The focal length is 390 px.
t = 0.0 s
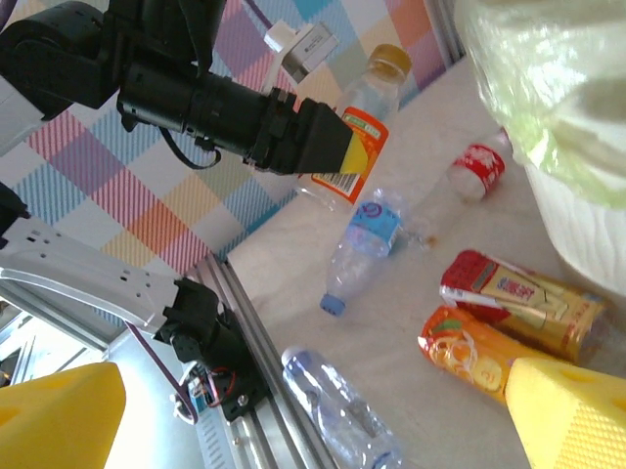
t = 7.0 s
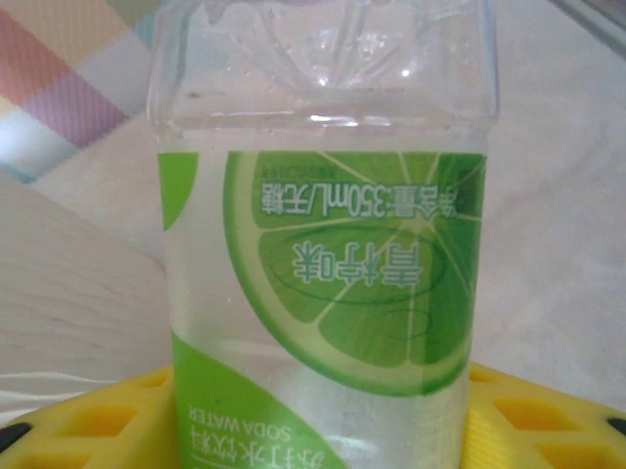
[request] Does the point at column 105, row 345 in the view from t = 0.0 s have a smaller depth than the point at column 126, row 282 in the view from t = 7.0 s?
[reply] No
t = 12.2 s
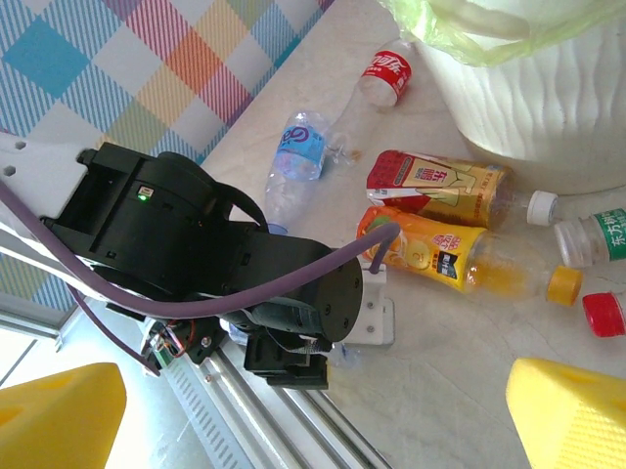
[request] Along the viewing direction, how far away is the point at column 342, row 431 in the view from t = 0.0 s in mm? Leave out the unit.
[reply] 371
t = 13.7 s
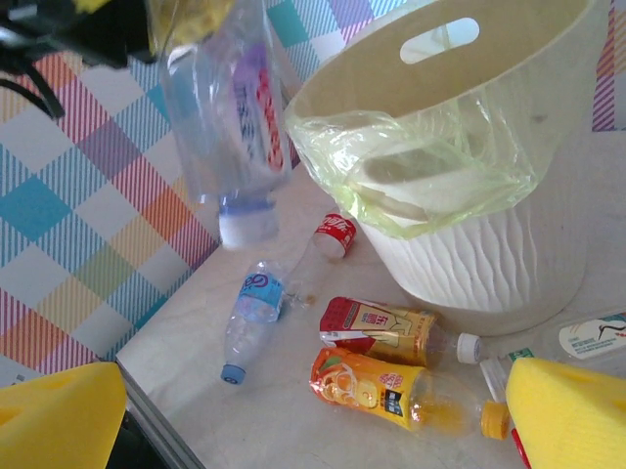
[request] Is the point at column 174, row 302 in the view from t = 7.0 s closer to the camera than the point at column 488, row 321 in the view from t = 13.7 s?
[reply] Yes
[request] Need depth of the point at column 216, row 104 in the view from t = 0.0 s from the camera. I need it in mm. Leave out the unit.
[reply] 297
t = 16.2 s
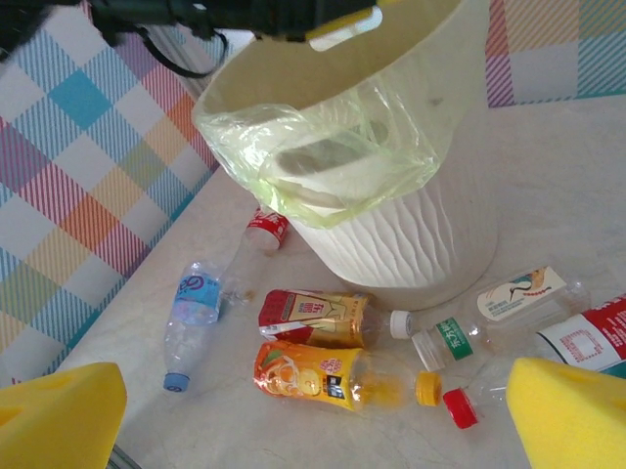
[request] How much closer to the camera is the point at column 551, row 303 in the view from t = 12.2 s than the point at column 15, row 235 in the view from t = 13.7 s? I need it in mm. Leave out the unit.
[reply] 333
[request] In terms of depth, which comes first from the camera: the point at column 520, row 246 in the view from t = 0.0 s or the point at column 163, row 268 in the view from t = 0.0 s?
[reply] point at column 520, row 246 in the view from t = 0.0 s
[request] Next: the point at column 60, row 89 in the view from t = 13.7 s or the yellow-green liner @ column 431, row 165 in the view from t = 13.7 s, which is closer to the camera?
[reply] yellow-green liner @ column 431, row 165 in the view from t = 13.7 s
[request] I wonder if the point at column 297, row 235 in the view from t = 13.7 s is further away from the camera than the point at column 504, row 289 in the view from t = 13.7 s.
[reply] Yes
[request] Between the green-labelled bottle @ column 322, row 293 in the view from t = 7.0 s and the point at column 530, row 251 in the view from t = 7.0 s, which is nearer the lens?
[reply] green-labelled bottle @ column 322, row 293 in the view from t = 7.0 s
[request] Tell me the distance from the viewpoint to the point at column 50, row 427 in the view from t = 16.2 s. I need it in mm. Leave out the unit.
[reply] 69
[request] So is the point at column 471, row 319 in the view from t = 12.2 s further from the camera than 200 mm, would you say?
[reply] Yes
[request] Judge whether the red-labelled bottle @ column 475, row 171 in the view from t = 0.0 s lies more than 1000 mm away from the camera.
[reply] No
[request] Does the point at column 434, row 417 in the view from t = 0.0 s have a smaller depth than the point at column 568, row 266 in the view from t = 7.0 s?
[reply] No
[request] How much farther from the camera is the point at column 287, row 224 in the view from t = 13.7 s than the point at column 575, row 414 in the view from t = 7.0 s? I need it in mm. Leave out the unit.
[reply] 750
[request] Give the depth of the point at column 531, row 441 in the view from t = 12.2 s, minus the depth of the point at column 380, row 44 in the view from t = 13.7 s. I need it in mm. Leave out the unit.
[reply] -369
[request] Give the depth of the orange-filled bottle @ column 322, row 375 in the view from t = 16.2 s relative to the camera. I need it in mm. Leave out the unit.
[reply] 395
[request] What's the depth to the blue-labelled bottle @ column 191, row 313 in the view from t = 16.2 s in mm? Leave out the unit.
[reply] 561
